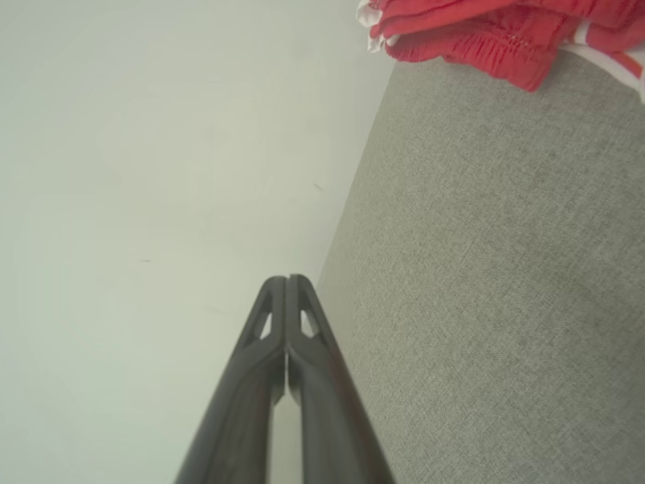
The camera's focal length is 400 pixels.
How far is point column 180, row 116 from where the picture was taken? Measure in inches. approximately 21.8 inches
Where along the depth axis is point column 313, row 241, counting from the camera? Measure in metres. approximately 0.646 metres
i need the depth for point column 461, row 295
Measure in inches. approximately 9.5 inches
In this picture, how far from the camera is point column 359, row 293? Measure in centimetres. approximately 40.6 centimetres
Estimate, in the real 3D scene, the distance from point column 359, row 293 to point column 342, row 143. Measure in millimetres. approximately 271 millimetres
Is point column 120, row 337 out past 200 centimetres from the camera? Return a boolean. false
